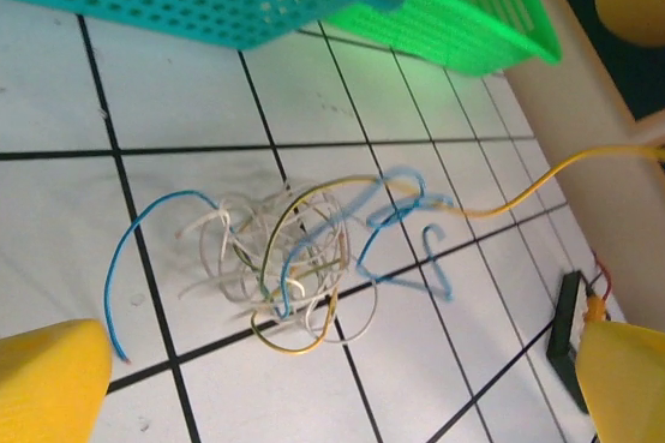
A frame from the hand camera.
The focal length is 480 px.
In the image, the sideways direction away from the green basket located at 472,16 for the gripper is left.
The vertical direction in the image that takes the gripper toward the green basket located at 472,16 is up.
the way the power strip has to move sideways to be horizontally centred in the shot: left.
